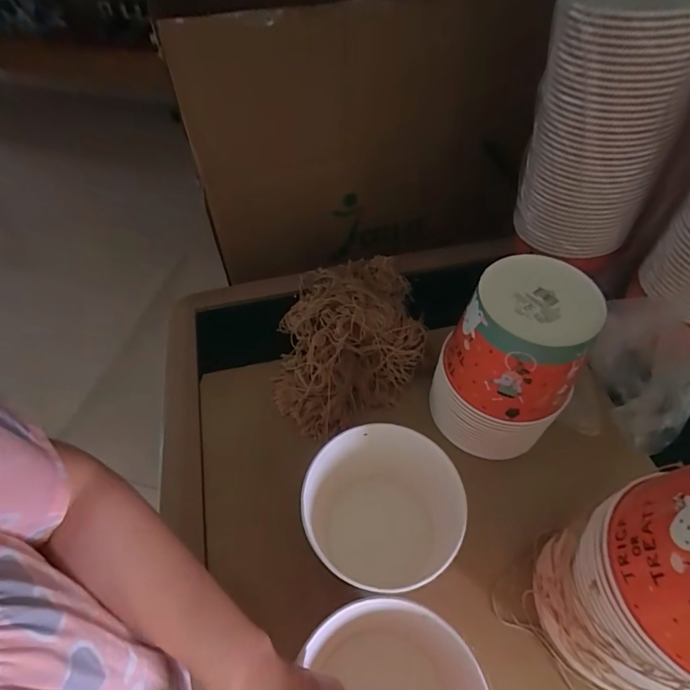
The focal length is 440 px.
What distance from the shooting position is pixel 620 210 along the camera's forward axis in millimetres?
573

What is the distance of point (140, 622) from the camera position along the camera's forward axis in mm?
317

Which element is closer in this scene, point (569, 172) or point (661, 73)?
point (661, 73)

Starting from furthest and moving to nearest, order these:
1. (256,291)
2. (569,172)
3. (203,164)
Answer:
(203,164) → (256,291) → (569,172)

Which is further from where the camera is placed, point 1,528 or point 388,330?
point 388,330

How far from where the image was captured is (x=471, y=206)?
106.8 cm

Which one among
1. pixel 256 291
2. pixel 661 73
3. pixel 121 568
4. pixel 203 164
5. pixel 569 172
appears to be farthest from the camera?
pixel 203 164

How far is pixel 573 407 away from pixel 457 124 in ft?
1.859

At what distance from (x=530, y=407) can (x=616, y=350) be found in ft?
0.684

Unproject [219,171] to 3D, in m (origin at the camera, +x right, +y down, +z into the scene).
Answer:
(-0.345, -0.478, 1.215)

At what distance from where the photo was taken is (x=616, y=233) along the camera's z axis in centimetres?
60.4

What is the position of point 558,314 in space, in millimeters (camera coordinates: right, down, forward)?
(220, -32, 456)

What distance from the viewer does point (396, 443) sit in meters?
0.499

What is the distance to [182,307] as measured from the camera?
809 mm

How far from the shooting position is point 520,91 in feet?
2.508

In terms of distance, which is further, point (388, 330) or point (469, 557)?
point (388, 330)

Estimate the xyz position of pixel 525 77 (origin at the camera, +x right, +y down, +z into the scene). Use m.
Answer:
(0.299, -0.443, 0.732)

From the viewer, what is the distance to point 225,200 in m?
1.270

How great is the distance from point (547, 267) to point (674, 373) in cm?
21.8

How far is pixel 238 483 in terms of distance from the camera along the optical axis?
1.919ft

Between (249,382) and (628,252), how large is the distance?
1.933 feet

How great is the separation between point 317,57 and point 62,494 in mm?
638

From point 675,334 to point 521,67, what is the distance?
1.576 ft
